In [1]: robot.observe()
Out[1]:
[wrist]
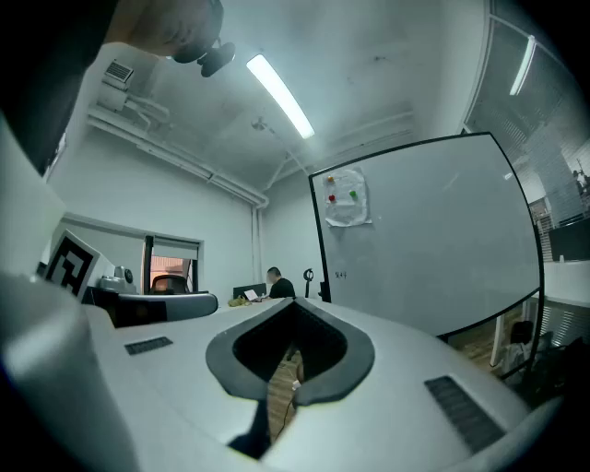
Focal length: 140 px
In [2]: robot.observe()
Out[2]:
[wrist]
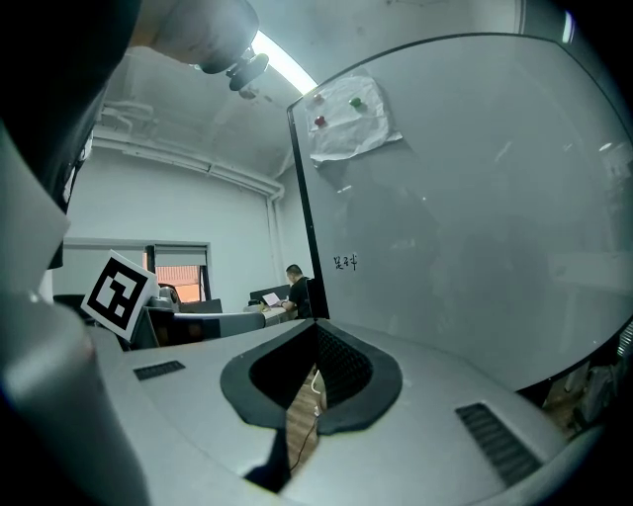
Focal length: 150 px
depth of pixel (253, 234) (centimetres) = 245
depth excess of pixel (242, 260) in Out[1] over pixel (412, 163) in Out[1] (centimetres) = 210
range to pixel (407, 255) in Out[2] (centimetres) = 22
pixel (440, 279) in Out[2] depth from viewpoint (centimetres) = 19
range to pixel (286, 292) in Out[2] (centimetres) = 250
